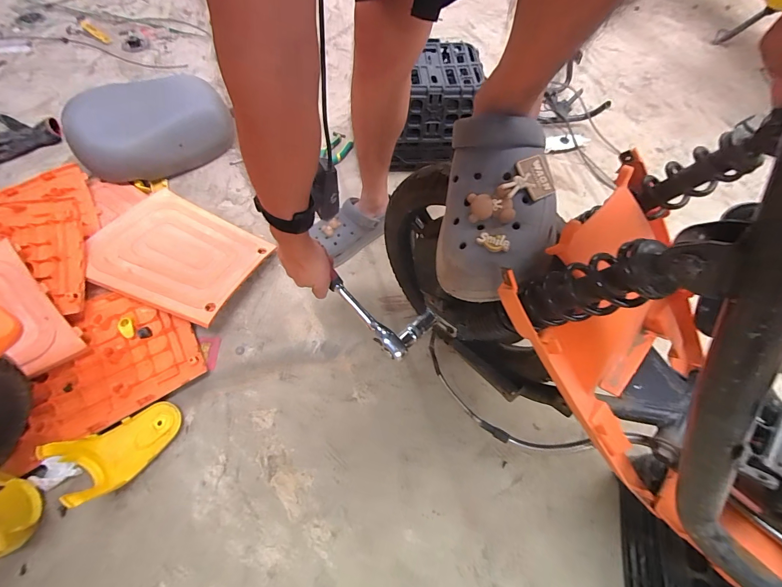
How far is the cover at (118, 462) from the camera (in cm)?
53.3
